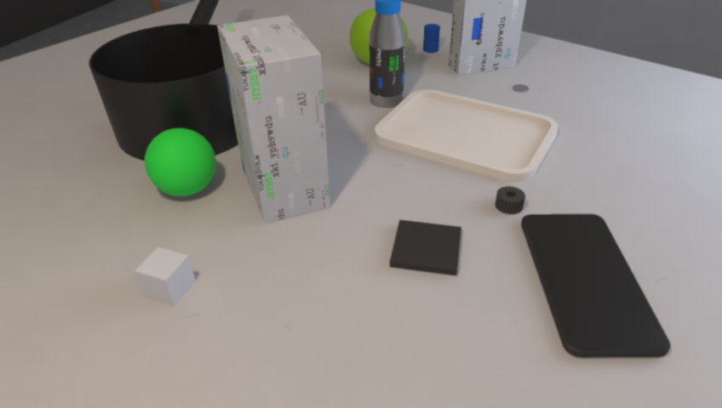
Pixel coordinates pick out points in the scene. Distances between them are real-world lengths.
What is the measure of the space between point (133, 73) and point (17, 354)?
382 millimetres

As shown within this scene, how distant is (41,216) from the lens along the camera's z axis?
0.535 meters

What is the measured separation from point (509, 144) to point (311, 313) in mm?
317

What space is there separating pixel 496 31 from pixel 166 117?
0.445 metres

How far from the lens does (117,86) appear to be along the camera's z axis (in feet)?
1.819

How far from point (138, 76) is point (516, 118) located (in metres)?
0.464

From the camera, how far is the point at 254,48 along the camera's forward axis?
451 mm

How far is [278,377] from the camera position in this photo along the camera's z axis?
388 millimetres

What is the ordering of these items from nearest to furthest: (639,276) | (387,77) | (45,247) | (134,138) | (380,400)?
(380,400) < (639,276) < (45,247) < (134,138) < (387,77)

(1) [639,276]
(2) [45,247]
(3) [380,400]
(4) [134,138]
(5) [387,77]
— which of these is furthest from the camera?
(5) [387,77]

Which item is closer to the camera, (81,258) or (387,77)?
(81,258)

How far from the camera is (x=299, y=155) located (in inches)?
19.32

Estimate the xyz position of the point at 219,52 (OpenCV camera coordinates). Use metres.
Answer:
(-0.177, -0.190, 0.691)

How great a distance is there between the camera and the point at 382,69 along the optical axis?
2.188 ft

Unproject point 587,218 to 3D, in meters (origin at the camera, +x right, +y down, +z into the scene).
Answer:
(0.208, 0.013, 0.508)

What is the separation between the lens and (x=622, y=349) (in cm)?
39.2

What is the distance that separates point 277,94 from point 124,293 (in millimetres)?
205

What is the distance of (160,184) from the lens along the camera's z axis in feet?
1.723

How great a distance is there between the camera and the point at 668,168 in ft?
1.913

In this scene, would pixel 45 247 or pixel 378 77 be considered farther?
pixel 378 77

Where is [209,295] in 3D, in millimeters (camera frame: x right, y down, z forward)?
(-123, 74, 450)

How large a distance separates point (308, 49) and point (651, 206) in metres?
0.356
